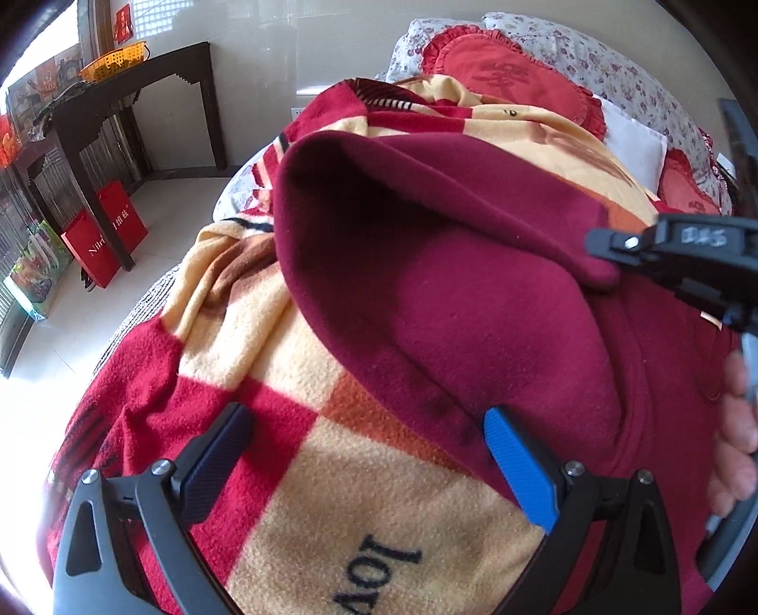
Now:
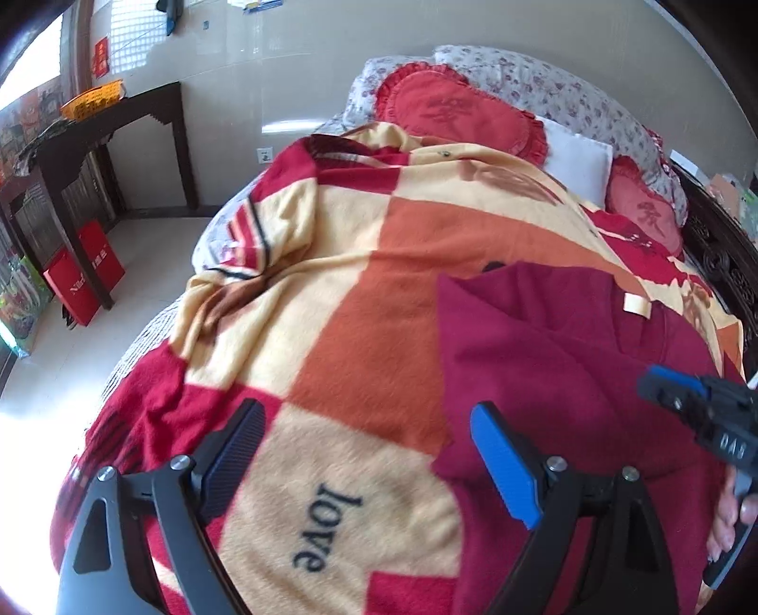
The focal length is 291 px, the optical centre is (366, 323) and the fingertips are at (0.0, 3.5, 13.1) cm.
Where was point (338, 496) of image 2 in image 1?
[390, 552]
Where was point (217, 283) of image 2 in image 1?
[233, 236]
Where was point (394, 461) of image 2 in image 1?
[464, 501]
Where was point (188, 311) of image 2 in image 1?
[191, 271]
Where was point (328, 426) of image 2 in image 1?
[381, 456]
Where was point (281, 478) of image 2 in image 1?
[310, 524]
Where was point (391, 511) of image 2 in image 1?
[454, 565]
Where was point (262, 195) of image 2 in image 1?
[298, 134]
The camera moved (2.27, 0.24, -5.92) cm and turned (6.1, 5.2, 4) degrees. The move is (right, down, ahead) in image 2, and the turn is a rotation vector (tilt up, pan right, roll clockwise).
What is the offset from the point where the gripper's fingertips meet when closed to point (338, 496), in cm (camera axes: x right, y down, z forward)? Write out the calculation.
Same point in image 1: (390, 552)
Lens distortion: too large to triangulate
Depth by eye: about 13.6 cm
Right of the camera: about -1.5 cm
Down from the camera: about 9.3 cm
From the fingertips = (right, down, depth) - fingertips = (-1.5, 9.3, 13.6) - (0.0, 3.5, 13.1) = (-1.5, 5.8, 0.5) cm
Between the fingers? no
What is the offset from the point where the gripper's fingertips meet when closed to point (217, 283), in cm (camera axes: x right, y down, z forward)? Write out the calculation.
Same point in image 1: (233, 236)
Lens distortion: too large to triangulate
Depth by eye: about 23.0 cm
Right of the camera: about -13.1 cm
Down from the camera: about -3.5 cm
From the fingertips = (right, down, depth) - fingertips = (-13.1, -3.5, 23.0) - (0.0, 3.5, 13.1) = (-13.1, -7.0, 9.9) cm
Between the fingers? no
